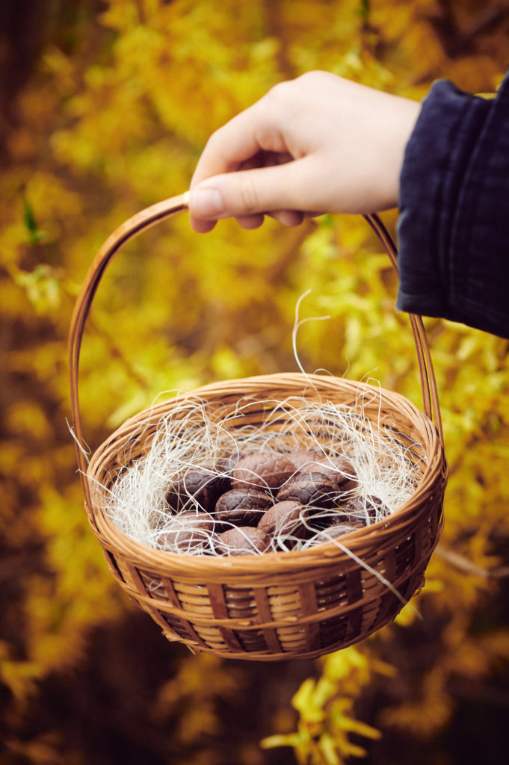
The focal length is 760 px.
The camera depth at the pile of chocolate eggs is 425 millimetres.
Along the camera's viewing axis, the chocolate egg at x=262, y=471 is 445 millimetres out.
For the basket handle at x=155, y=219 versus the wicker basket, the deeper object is the basket handle.
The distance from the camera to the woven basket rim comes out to 328 millimetres.
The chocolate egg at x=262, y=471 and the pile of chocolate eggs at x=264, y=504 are 26 millimetres apart.
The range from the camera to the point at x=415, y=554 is 357 millimetres.
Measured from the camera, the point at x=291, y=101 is 354 millimetres away.
